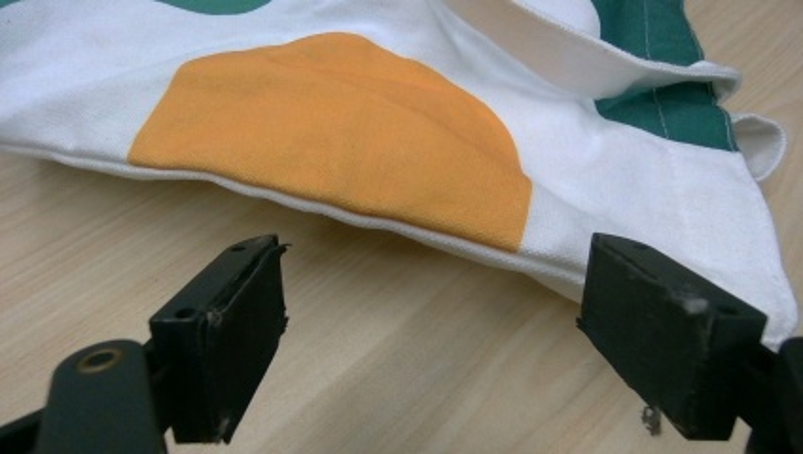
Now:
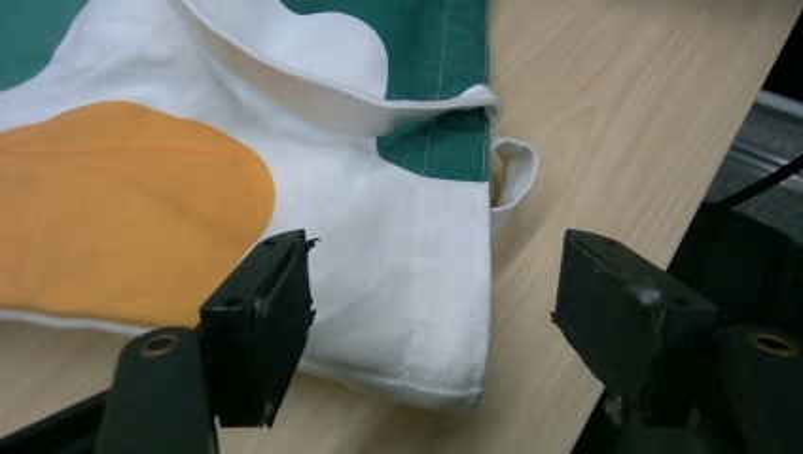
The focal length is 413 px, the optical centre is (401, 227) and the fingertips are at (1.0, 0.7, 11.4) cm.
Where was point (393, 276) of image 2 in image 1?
[664, 226]
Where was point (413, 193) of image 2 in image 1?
[665, 153]
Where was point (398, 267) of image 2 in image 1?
[668, 218]
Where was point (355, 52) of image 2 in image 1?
[573, 11]
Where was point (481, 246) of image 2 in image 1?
[759, 208]
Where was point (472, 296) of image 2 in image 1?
[759, 252]
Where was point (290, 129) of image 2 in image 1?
[509, 81]
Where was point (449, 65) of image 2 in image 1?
[656, 41]
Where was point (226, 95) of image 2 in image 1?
[447, 41]
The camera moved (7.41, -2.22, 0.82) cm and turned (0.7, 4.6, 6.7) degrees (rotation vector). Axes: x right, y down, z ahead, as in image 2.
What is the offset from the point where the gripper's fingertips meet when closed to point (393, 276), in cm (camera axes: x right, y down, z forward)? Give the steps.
Same point in image 1: (664, 226)
Lens distortion: small
With the camera's turn undone = (664, 226) rotated by (-0.7, -4.6, -6.7) degrees = (618, 204)
Shift in x = 618 − 393 = 225 px
Pixels from centre = 618 − 401 = 217 px
Depth = (focal length × move right − pixels from centre × move ahead) / shift = (413 × 7.41 − 217 × 0.82) / 225 = (3060.33 − 177.94) / 225 = 2882.39 / 225 = 12.8 cm
Right of the camera = (x − centre x) × depth / focal length = (393 − 401) × 12.8 / 413 = -0.2 cm
Down from the camera = (y − centre y) × depth / focal length = (276 − 227) × 12.8 / 413 = 1.5 cm
Offset = (right, down, depth) − fingertips = (-0.2, 1.5, 12.8) − (1.0, 0.7, 11.4) = (-1.2, 0.8, 1.4) cm
Between the fingers? maybe
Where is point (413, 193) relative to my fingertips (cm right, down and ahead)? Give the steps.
Same point in image 1: (665, 153)
Lens distortion: small
With the camera's turn undone = (665, 153) rotated by (-0.7, -4.6, -6.7) degrees = (611, 134)
Shift in x = 611 − 413 = 198 px
Pixels from centre = 611 − 401 = 210 px
Depth = (focal length × move right − pixels from centre × move ahead) / shift = (413 × 7.41 − 210 × 0.82) / 198 = (3060.33 − 172.2) / 198 = 2888.13 / 198 = 14.6 cm
Right of the camera = (x − centre x) × depth / focal length = (413 − 401) × 14.6 / 413 = 0.4 cm
Down from the camera = (y − centre y) × depth / focal length = (193 − 227) × 14.6 / 413 = -1.2 cm
Offset = (right, down, depth) − fingertips = (0.4, -1.2, 14.6) − (1.0, 0.7, 11.4) = (-0.6, -1.9, 3.2) cm
Between the fingers? no
